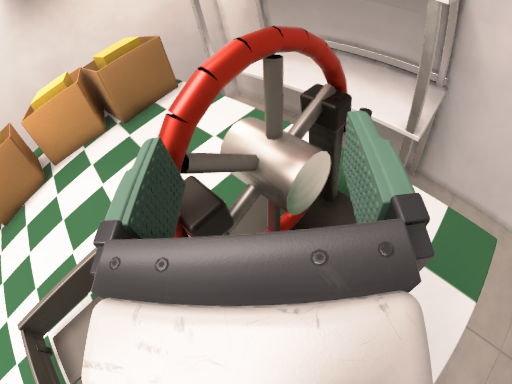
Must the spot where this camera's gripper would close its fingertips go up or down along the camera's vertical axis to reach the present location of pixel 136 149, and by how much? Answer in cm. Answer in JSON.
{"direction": "up", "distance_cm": 8.6}

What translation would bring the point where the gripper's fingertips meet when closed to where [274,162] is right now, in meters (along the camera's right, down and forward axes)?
(0.016, -0.004, 0.086)

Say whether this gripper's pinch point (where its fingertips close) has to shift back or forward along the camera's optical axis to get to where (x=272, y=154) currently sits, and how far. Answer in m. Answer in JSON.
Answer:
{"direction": "forward", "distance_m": 0.089}

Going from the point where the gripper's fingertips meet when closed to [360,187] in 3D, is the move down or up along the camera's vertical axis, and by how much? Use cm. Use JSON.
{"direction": "down", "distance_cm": 1.9}

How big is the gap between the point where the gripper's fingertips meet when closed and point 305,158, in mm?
86

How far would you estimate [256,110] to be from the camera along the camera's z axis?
0.60 m

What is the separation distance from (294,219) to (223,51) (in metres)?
0.24

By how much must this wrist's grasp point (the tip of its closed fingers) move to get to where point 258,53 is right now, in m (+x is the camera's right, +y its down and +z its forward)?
(0.002, -0.072, 0.026)

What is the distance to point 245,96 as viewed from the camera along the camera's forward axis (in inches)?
82.10

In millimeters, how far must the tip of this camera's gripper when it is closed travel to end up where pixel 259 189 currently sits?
108

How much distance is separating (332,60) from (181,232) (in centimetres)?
20.7

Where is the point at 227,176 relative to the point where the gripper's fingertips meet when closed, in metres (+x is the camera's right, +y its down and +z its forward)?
(-0.053, -0.008, 0.348)

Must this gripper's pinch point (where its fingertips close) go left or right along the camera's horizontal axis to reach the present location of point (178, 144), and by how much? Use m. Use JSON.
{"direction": "left", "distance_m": 0.047}

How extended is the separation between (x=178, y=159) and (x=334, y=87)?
0.19m

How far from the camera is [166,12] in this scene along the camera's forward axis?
133.2cm

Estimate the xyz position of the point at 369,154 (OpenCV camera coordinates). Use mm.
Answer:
(43, -14, 90)

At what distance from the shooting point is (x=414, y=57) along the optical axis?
35.38 inches

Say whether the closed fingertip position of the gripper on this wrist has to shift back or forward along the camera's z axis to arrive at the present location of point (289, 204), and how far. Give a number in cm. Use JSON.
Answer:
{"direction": "forward", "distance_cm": 9.0}

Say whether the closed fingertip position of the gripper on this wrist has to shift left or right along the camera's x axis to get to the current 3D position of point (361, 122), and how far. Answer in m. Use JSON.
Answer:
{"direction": "right", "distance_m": 0.045}

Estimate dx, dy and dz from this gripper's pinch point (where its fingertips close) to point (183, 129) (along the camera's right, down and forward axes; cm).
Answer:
(-4.4, -1.7, 1.9)
